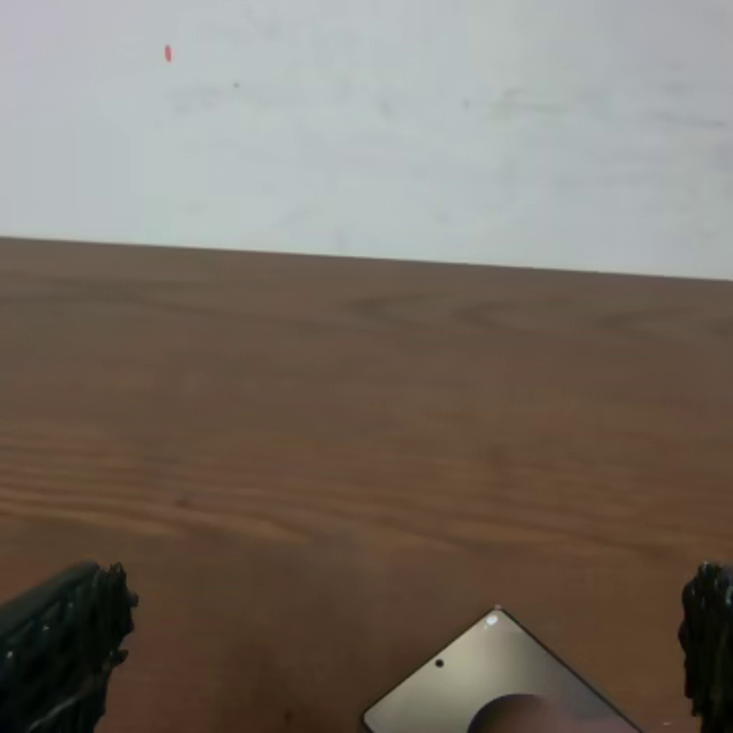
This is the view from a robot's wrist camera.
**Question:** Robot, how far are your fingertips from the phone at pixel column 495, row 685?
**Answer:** 0.18 m

